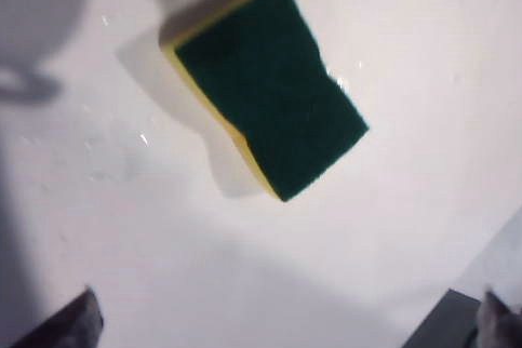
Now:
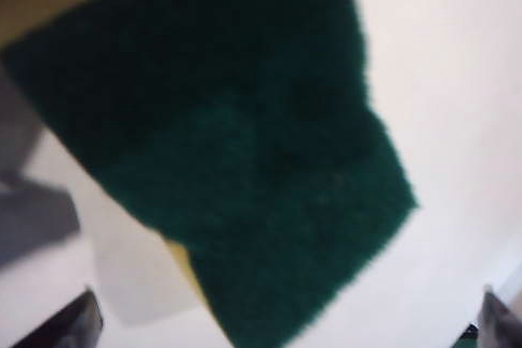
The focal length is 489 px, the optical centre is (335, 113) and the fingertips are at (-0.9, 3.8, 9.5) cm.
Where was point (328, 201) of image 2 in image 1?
[310, 118]
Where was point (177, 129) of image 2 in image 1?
[234, 76]
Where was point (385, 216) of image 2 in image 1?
[345, 129]
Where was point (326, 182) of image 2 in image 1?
[308, 108]
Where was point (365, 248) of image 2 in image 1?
[336, 145]
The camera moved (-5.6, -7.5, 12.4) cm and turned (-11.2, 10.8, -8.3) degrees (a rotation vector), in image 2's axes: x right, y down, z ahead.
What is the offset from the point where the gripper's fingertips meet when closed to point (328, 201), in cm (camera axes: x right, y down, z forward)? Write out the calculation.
In image 1: (310, 118)
Lens distortion: small
Without the rotation = (310, 118) rotated by (11.2, -10.8, 8.3) degrees = (221, 9)
Disparity in y = 9 - 201 = -192 px
Pixels from centre = 9 - 113 = -104 px
Depth = (focal length * move down - pixels from centre * move ahead) / disparity = (489 * (-7.5) - (-104) * 12.4) / (-192) = (-3667.5 - (-1289.6)) / (-192) = -2377.9 / (-192) = 12.4 cm
Right of the camera = (x - centre x) * depth / focal length = (328 - 335) * 12.4 / 489 = -0.2 cm
Down from the camera = (y - centre y) * depth / focal length = (201 - 113) * 12.4 / 489 = 2.2 cm
Offset = (right, down, depth) - fingertips = (-0.2, 2.2, 12.4) - (-0.9, 3.8, 9.5) = (0.7, -1.6, 2.9) cm
Between the fingers? no
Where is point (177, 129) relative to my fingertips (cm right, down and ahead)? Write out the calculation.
In image 1: (234, 76)
Lens distortion: small
Without the rotation = (234, 76) rotated by (11.2, -10.8, 8.3) degrees = (141, -51)
Disparity in y = -51 - 129 = -180 px
Pixels from centre = -51 - 113 = -164 px
Depth = (focal length * move down - pixels from centre * move ahead) / disparity = (489 * (-7.5) - (-164) * 12.4) / (-180) = (-3667.5 - (-2033.6)) / (-180) = -1633.9 / (-180) = 9.1 cm
Right of the camera = (x - centre x) * depth / focal length = (177 - 335) * 9.1 / 489 = -2.9 cm
Down from the camera = (y - centre y) * depth / focal length = (129 - 113) * 9.1 / 489 = 0.3 cm
Offset = (right, down, depth) - fingertips = (-2.9, 0.3, 9.1) - (-0.9, 3.8, 9.5) = (-2.0, -3.5, -0.4) cm
Between the fingers? no
